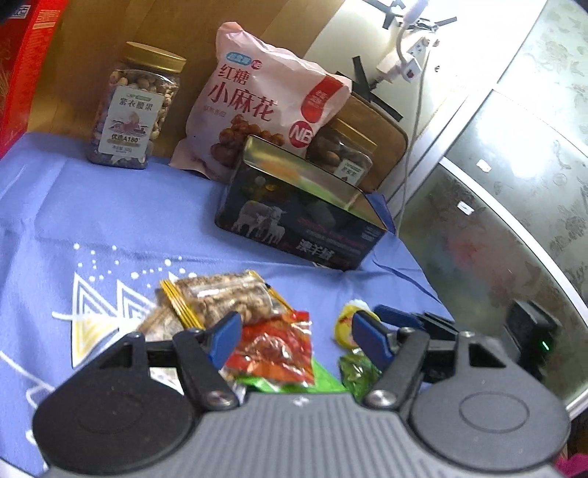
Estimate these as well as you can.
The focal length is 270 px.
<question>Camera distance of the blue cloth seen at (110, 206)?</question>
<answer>0.223 meters</answer>
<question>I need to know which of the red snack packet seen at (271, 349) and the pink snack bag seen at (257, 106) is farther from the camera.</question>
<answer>the pink snack bag</answer>
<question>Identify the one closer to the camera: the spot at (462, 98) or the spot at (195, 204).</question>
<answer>the spot at (195, 204)</answer>
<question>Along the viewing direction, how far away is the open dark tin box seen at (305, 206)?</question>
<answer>0.306 meters</answer>
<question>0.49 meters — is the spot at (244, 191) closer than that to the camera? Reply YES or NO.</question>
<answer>YES</answer>
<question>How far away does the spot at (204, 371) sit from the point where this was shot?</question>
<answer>0.071 meters</answer>
